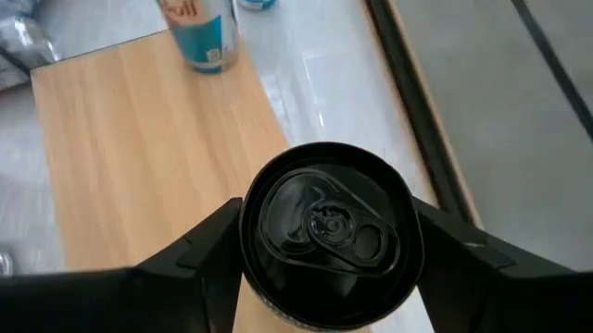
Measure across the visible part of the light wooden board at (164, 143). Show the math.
Actual span ≈ 19.3 cm
Edges: (51, 176), (272, 112)
Span in the image = √((272 - 51)² + (176 - 112)²) = 230 px
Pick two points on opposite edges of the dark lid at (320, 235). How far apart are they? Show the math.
Actual span ≈ 5.3 cm
Edges: (241, 235), (420, 235)
Span in the image = 420 - 241 = 179 px
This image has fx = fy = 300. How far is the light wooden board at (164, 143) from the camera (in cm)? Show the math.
Depth = focal length · actual span / span in the image = 300 · 19.3 / 230 = 25.2 cm
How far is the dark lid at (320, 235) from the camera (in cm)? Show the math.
Depth = focal length · actual span / span in the image = 300 · 5.3 / 179 = 8.9 cm
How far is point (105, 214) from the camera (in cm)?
24.1
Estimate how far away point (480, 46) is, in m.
1.351
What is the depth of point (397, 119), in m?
0.328
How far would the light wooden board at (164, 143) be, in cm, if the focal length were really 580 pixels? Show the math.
Depth = focal length · actual span / span in the image = 580 · 19.3 / 230 = 48.7 cm
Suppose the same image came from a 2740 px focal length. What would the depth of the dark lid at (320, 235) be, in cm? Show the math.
Depth = focal length · actual span / span in the image = 2740 · 5.3 / 179 = 81.1 cm
